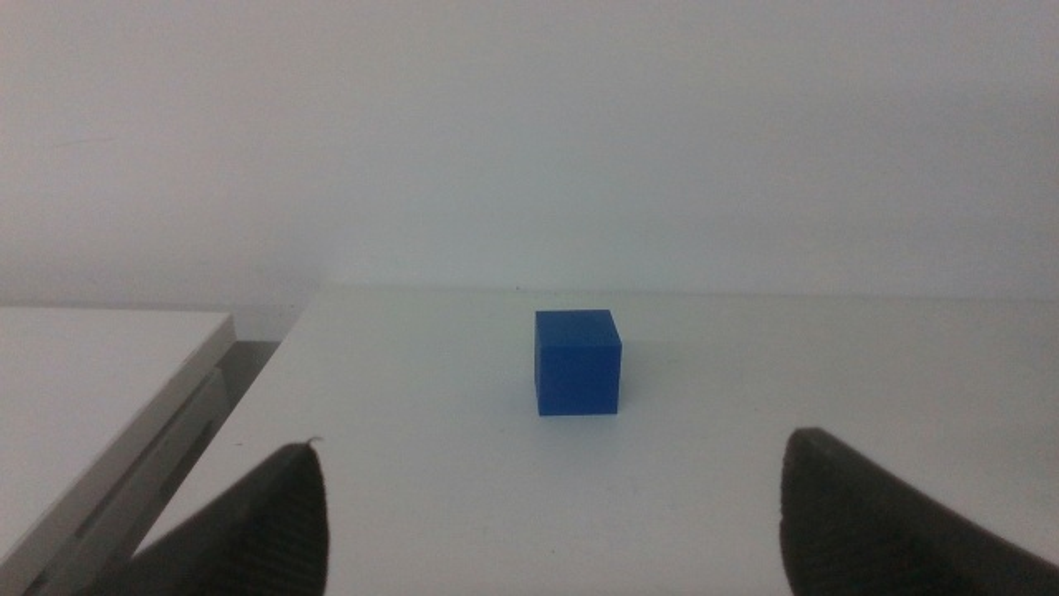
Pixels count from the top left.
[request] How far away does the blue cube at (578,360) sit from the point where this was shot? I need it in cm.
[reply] It's roughly 44 centimeters from the lens.
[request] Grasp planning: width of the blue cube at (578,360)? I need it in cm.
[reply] roughly 5 centimeters
